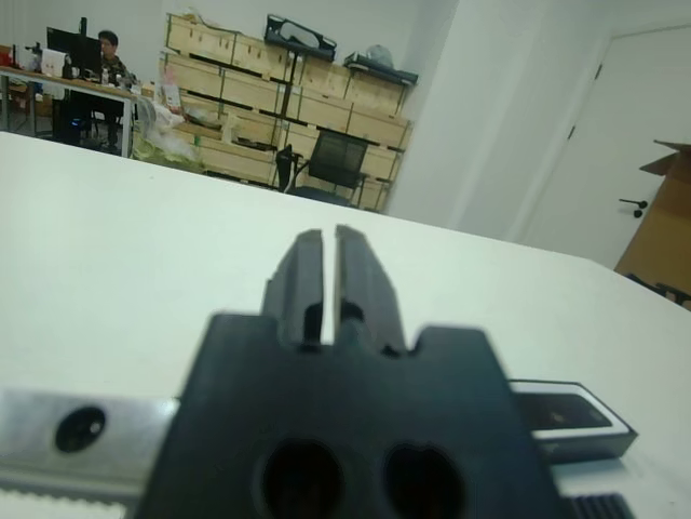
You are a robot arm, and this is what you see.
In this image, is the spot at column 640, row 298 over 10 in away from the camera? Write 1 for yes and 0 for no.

1

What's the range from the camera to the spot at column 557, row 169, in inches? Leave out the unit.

97.7

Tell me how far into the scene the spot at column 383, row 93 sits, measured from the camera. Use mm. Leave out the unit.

2563

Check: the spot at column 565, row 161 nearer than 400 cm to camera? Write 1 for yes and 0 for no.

1

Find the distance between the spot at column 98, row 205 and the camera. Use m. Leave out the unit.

0.377

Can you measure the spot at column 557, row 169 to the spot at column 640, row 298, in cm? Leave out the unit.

237.5

